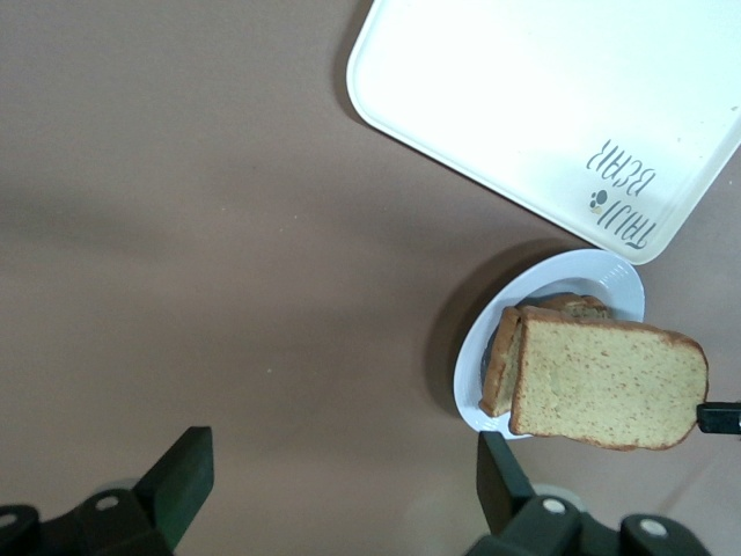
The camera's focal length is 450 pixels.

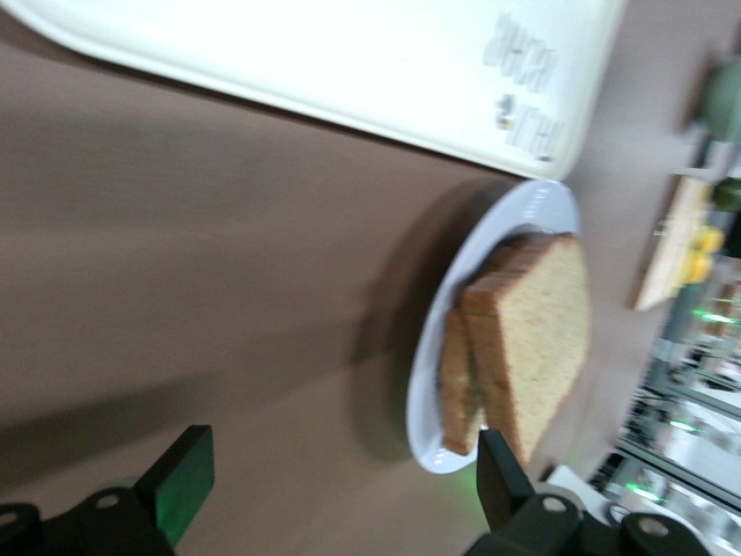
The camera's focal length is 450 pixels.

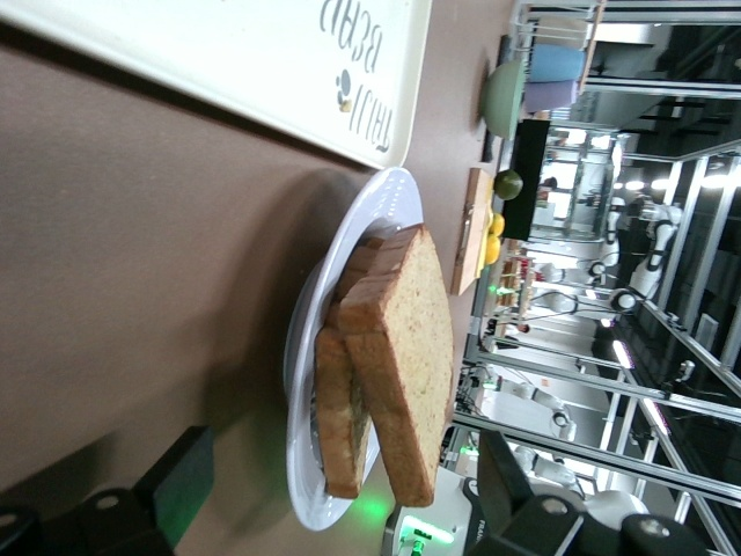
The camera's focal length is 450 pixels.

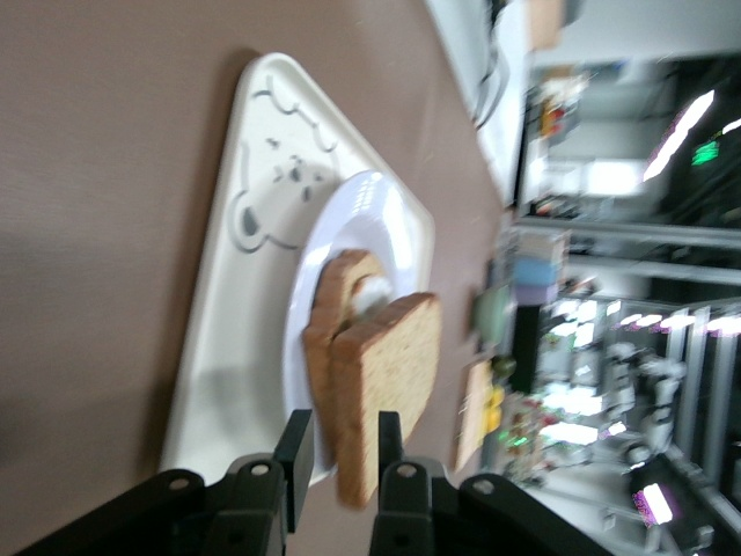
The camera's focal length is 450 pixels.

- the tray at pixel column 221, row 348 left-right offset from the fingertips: left 7.3 centimeters
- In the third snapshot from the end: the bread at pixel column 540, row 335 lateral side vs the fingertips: right
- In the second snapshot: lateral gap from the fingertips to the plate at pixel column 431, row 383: right 4.5 centimeters
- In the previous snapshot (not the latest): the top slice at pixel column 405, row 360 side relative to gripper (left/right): right
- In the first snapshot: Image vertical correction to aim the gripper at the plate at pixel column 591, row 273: up
